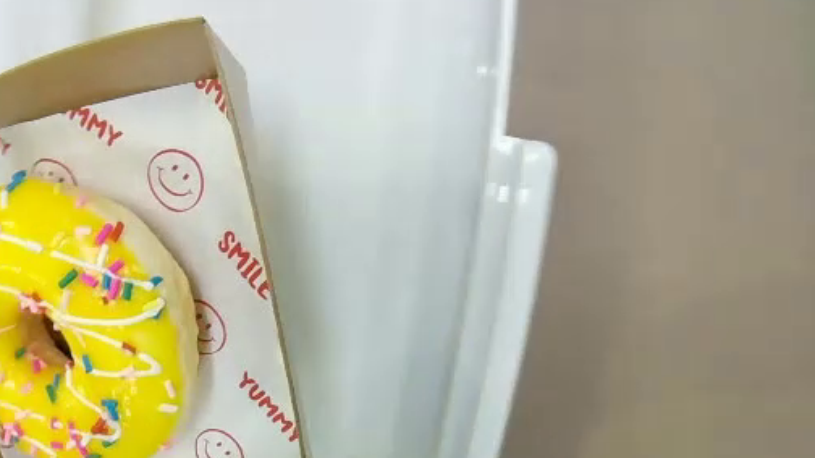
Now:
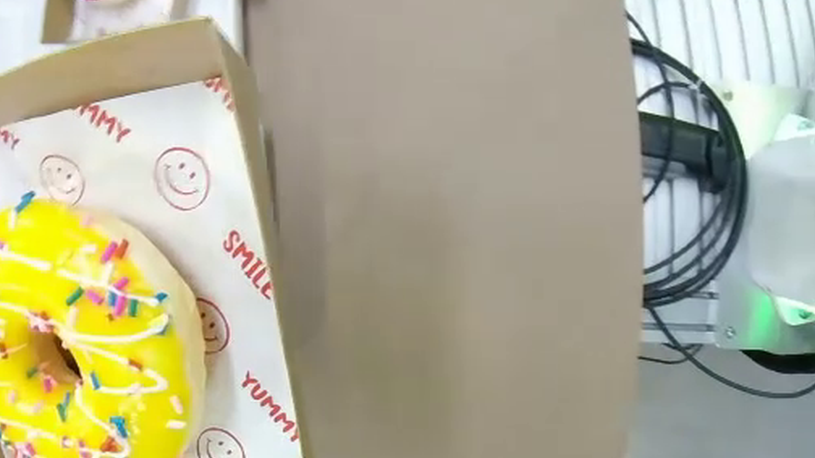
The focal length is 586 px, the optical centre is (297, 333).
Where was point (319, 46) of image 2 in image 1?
[653, 7]
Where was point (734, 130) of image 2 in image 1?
out of view
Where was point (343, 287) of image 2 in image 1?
out of view
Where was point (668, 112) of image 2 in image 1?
out of view
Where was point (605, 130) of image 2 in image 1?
out of view
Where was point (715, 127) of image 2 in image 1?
out of view
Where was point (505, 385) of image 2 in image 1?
out of view
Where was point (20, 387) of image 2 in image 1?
moved
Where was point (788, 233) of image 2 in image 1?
out of view
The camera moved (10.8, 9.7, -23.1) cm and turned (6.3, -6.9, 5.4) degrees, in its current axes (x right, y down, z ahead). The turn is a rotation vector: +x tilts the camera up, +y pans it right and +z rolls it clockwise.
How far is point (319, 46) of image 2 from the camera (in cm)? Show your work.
Same point in image 1: (653, 7)
Lens distortion: too large to triangulate
Depth ~ 37.2 cm
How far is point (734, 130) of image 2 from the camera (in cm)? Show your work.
Same point in image 1: out of view, so can't triangulate
Depth ~ 37.3 cm
